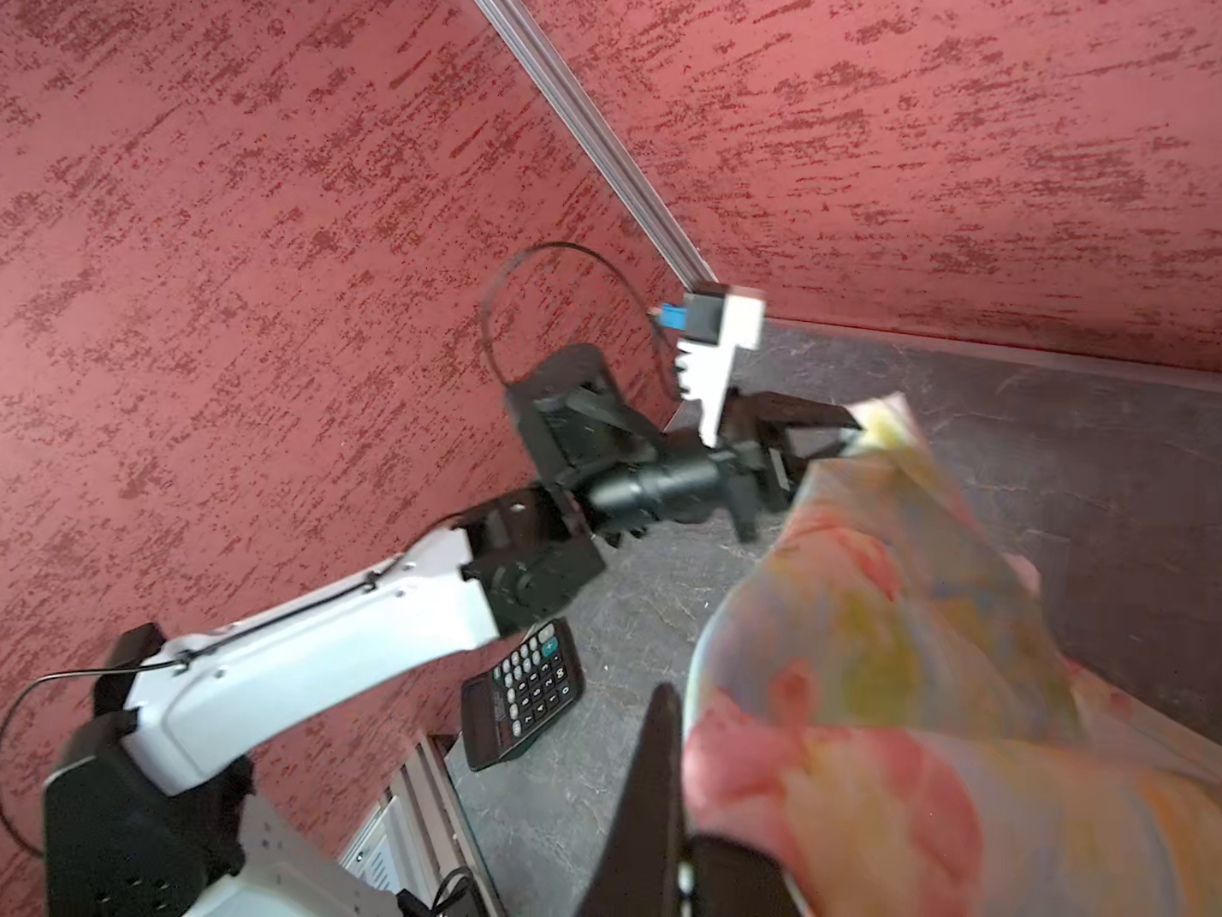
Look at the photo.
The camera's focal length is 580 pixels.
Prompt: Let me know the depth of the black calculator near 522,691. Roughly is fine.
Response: ~703mm.

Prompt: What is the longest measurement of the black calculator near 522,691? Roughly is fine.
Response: ~161mm.

